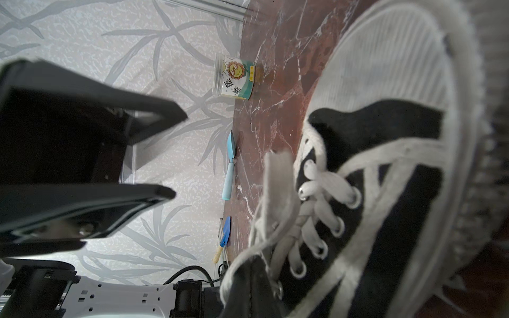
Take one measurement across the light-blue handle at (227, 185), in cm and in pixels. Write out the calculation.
True size ≈ 11.0 cm
Edges: (225, 200), (232, 161)
Apparent size = √((232 - 225)² + (200 - 161)²) = 40 px
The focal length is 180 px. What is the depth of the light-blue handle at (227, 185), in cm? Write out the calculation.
Distance = focal length · true size / apparent size = 180 · 11.0 / 40 = 49.5 cm
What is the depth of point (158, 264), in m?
0.75
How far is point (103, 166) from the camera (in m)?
0.13
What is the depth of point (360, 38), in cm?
8.0
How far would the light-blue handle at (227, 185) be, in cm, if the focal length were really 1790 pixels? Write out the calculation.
Distance = focal length · true size / apparent size = 1790 · 11.0 / 40 = 492.2 cm
